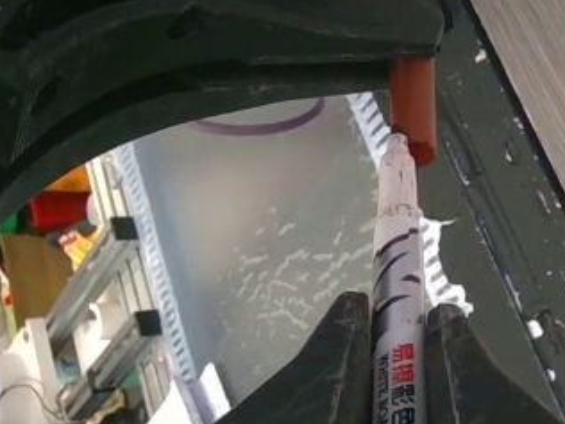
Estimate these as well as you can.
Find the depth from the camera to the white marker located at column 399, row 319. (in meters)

About 0.136 m

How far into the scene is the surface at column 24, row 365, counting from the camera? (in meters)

About 1.081 m

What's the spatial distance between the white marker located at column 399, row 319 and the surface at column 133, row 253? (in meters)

About 0.816 m

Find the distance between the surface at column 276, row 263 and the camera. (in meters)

About 0.689 m

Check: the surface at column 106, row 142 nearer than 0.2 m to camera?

Yes

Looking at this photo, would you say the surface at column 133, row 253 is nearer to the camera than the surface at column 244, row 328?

No

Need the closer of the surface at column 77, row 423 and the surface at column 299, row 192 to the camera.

The surface at column 299, row 192

